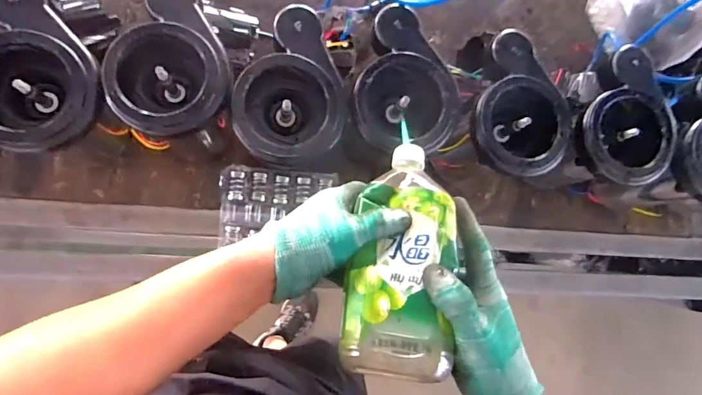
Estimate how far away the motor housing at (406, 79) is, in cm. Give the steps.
Opposite edges: (390, 4), (390, 153)
True size ≈ 17.2 cm
Size in pixels = 153 - 4 = 149 px
Focal length ≈ 420 px
Distance from the camera = focal length × true size / size in pixels = 420 × 17.2 / 149 = 48.5 cm
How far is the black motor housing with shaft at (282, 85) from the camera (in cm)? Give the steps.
Opposite edges: (291, 4), (290, 167)
True size ≈ 18.0 cm
Size in pixels = √((291 - 290)² + (167 - 4)²) = 163 px
Distance from the camera = focal length × true size / size in pixels = 420 × 18.0 / 163 = 46.4 cm
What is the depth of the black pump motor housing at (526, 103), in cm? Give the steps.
Opposite edges: (520, 31), (520, 178)
True size ≈ 18.1 cm
Size in pixels = 178 - 31 = 147 px
Distance from the camera = focal length × true size / size in pixels = 420 × 18.1 / 147 = 51.7 cm
